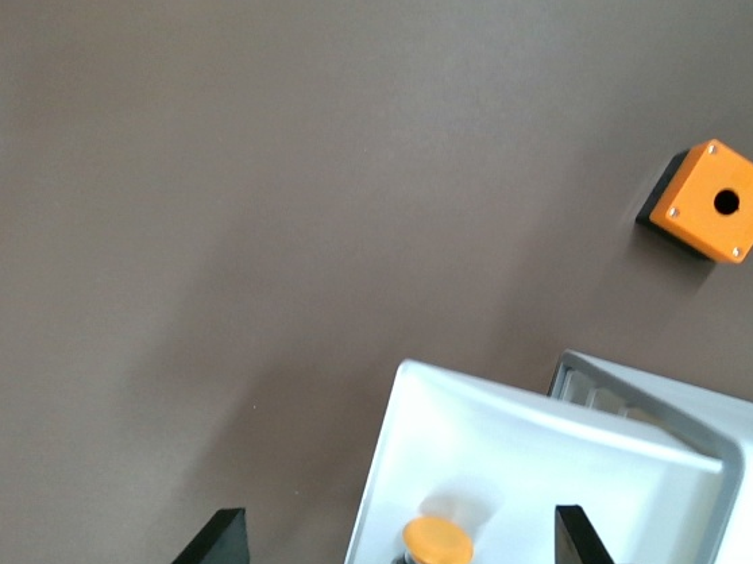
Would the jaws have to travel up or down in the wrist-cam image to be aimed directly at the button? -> down
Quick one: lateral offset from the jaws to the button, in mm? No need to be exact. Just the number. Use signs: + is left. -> -12
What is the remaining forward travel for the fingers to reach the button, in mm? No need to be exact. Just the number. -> 91
